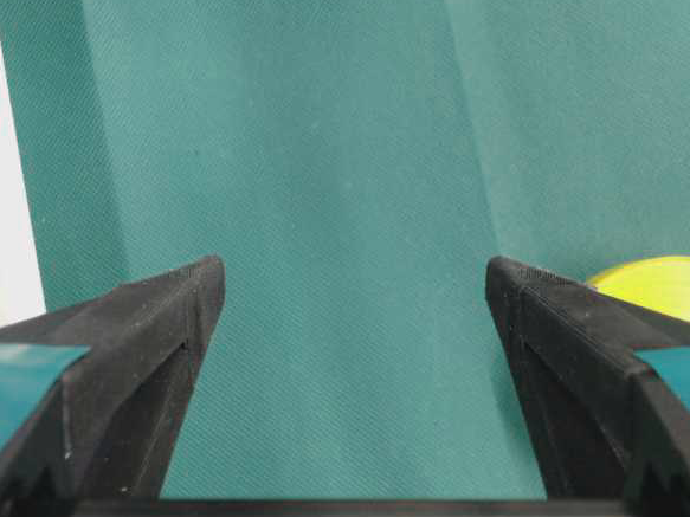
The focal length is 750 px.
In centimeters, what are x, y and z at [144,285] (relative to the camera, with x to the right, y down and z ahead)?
(-3.7, 0.5, 13.7)

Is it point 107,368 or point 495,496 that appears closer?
point 107,368

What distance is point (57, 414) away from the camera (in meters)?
0.092

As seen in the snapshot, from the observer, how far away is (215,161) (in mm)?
246

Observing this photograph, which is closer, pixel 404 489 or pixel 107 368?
pixel 107 368

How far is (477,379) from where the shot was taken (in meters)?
0.238

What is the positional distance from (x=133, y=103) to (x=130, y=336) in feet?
0.502

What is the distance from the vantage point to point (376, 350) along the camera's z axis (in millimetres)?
239

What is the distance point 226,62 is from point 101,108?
0.147 feet

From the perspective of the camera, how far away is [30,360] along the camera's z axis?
9.9 centimetres

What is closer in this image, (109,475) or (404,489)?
(109,475)

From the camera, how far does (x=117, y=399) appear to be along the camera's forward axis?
0.112 meters

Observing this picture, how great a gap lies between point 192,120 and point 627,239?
0.476ft

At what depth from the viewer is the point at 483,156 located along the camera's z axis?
0.242 m

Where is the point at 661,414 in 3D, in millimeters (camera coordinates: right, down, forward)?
(37, 18, 89)

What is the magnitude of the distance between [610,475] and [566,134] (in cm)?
14.0

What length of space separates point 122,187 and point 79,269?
30 mm

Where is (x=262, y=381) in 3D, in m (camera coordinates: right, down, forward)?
(-0.026, 0.039, 0.240)

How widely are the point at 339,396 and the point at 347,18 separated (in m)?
0.123

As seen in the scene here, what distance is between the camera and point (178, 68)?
24.8 centimetres

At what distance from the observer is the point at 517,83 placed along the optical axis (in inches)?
9.58
